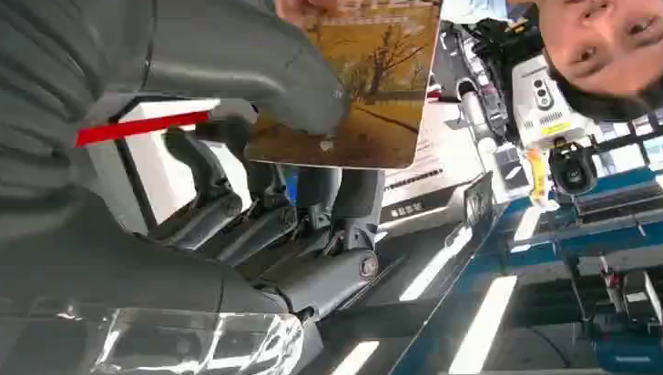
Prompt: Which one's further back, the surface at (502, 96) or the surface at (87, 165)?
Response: surface at (87, 165)

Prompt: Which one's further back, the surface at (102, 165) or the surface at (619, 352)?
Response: surface at (102, 165)

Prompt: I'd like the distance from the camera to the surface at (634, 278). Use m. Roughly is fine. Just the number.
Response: 1.5

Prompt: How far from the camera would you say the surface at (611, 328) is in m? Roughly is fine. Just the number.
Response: 1.6

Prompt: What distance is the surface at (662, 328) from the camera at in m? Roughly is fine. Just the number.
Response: 1.5

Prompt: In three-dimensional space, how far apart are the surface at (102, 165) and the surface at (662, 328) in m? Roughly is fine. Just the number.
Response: 3.6

